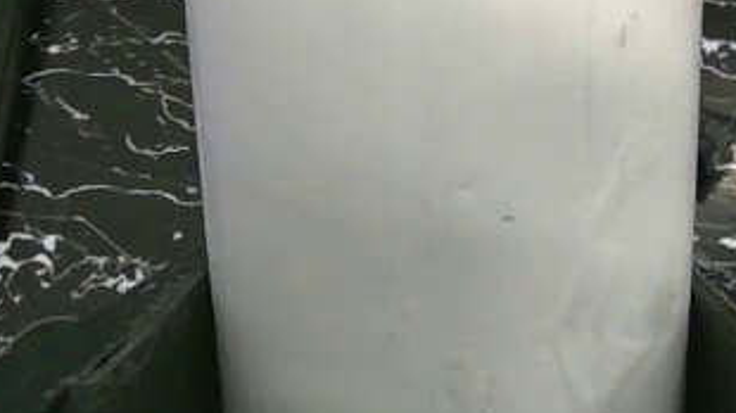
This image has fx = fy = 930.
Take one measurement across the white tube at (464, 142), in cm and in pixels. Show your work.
Real size ≈ 5.7 cm
Endpoints: (202, 142), (694, 142)
Size in the image = 694 - 202 = 492 px
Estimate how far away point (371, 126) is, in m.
0.093
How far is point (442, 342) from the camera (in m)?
0.097
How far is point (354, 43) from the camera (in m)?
0.091
